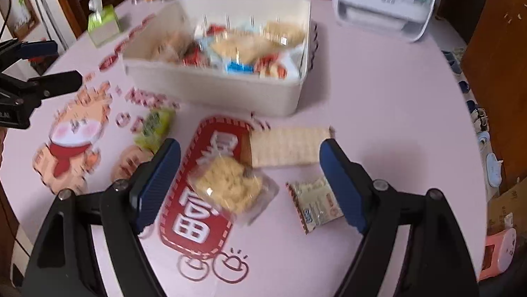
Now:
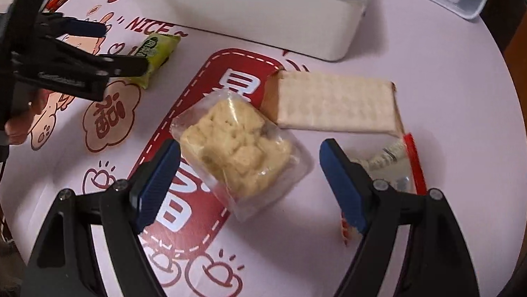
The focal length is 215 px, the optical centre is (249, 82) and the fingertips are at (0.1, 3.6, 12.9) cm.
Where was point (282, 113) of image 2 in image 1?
[255, 160]
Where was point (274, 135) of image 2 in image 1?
[251, 175]
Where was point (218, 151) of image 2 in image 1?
[220, 190]
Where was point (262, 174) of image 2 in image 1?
[247, 199]
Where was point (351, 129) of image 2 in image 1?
[300, 164]
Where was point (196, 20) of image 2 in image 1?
[185, 96]
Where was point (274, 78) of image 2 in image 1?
[246, 136]
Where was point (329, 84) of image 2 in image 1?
[283, 136]
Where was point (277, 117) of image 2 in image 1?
[251, 163]
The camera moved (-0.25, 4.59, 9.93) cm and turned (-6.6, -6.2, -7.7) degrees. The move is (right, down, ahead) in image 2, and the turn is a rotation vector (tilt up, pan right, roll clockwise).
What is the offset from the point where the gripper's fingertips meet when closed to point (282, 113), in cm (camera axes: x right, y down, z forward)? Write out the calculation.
Match in image 1: (255, 160)
Lens distortion: too large to triangulate
Estimated depth ≈ 17.2 cm
Right of the camera = (x - centre x) · depth / focal length = (282 - 249) · 17.2 / 215 = 2.6 cm
Down from the camera = (y - centre y) · depth / focal length = (113 - 82) · 17.2 / 215 = 2.5 cm
Offset = (right, down, depth) - fingertips = (2.6, 2.5, 17.2) - (0.1, 3.6, 12.9) = (2.5, -1.1, 4.3) cm
Is that point where the fingertips would close? no
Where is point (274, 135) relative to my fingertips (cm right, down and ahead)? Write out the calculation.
Match in image 1: (251, 175)
Lens distortion: too large to triangulate
Estimated depth ≈ 14.9 cm
Right of the camera = (x - centre x) · depth / focal length = (274 - 249) · 14.9 / 215 = 1.7 cm
Down from the camera = (y - centre y) · depth / focal length = (135 - 82) · 14.9 / 215 = 3.7 cm
Offset = (right, down, depth) - fingertips = (1.7, 3.7, 14.9) - (0.1, 3.6, 12.9) = (1.6, 0.1, 2.0) cm
Is that point where the fingertips would close? no
